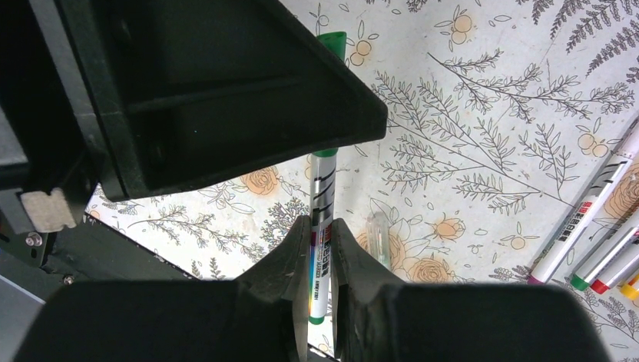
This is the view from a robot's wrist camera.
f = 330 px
The depth of the spot at pixel (215,95) is 9 centimeters.
The camera sees the spot at pixel (627,287) at a depth of 21 centimeters.
Of the spot at pixel (370,158) and the spot at pixel (210,18), the camera is farther from the spot at pixel (370,158).
The depth at the spot at pixel (627,109) is 19 centimeters.
Judging by eye, the spot at pixel (347,26) is 21 centimeters from the camera.
The distance between the camera and the spot at pixel (550,147) comes out to 21 centimeters.
